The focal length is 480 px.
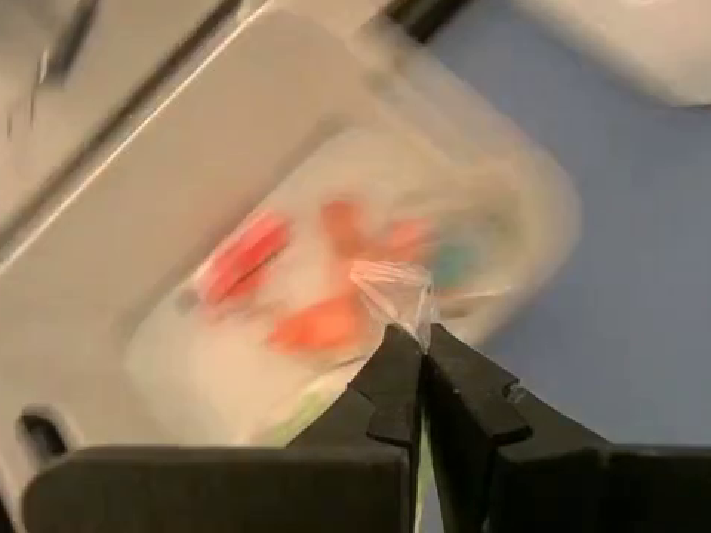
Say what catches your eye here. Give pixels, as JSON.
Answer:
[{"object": "clear-wrapped candy", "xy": [396, 289]}]

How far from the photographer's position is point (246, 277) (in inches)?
9.57

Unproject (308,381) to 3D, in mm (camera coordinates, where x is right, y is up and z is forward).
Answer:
(-21, -53, 222)

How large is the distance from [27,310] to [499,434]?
0.209 metres

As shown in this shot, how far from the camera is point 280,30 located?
0.587ft

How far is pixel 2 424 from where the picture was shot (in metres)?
0.179

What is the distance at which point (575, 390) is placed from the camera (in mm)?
189

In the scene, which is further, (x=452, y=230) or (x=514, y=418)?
(x=452, y=230)

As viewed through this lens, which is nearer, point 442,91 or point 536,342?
point 536,342

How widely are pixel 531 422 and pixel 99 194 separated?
18.5cm

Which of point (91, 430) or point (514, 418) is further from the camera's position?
point (91, 430)

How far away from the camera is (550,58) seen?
0.737ft

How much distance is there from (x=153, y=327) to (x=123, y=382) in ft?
0.099

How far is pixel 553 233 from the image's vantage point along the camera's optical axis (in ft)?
0.678

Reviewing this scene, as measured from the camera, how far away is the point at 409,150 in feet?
0.765

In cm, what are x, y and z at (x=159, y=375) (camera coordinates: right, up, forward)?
(-9.9, -5.5, 24.4)

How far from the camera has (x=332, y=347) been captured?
0.222 metres

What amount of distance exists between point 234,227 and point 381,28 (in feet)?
0.408
